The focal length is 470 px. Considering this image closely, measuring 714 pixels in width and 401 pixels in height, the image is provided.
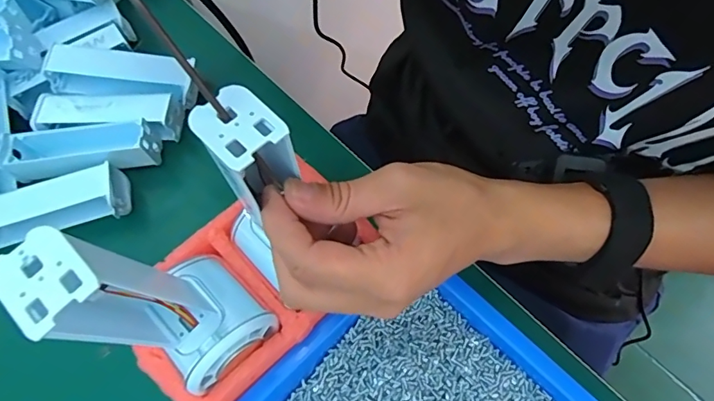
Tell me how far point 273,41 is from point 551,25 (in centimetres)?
35.8

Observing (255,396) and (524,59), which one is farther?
(524,59)

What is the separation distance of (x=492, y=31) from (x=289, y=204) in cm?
19.0

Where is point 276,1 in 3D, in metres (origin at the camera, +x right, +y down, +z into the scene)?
(-0.088, -0.219, 0.530)

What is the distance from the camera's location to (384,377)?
0.889 feet

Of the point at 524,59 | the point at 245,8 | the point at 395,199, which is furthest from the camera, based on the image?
the point at 245,8

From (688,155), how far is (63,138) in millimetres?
414

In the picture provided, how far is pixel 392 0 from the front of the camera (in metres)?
0.602

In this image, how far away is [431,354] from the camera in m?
0.272

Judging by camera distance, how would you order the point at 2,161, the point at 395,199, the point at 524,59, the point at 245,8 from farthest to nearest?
the point at 245,8 → the point at 2,161 → the point at 524,59 → the point at 395,199

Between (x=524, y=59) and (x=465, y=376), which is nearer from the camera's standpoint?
(x=465, y=376)

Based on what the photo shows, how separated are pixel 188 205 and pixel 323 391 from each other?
17.4 cm

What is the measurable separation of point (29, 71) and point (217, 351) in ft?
0.978

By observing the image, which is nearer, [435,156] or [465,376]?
[465,376]

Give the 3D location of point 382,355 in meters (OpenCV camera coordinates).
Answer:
(0.015, 0.093, 0.277)

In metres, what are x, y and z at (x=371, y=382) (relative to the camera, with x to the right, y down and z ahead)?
(0.009, 0.108, 0.272)

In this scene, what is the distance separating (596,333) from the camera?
387mm

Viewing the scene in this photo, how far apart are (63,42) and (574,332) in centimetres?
48.7

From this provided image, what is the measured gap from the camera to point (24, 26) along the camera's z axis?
40.1 cm

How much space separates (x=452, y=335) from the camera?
0.275 meters

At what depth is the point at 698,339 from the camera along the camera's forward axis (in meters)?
0.984

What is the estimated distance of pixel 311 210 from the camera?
0.201m

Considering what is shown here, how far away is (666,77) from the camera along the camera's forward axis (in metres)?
0.230
